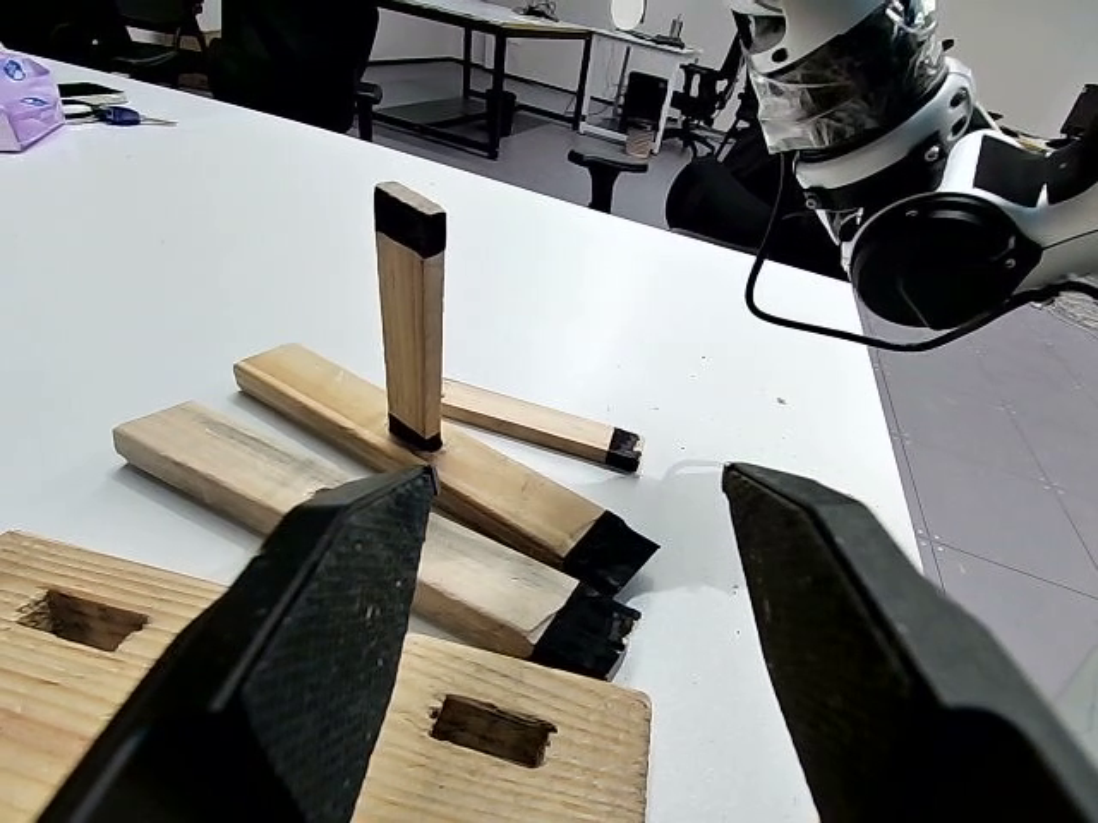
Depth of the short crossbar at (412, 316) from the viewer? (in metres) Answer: Approx. 0.206 m.
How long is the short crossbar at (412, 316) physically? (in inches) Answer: Approx. 4.4 in.
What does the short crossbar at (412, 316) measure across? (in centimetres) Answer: Approx. 2.6 cm.
